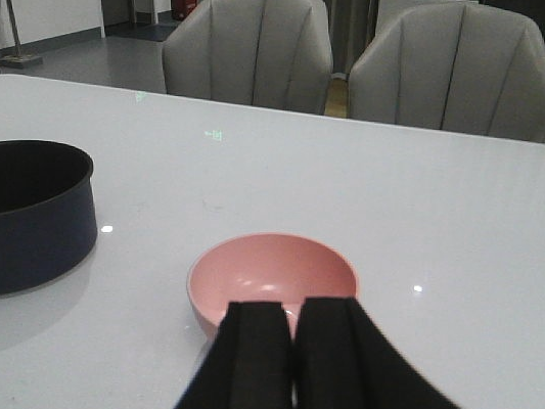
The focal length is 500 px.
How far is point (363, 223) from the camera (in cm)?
58.6
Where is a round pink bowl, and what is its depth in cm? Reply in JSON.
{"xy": [285, 268], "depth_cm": 45.1}
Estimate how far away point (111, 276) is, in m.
0.482
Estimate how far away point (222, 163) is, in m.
0.730
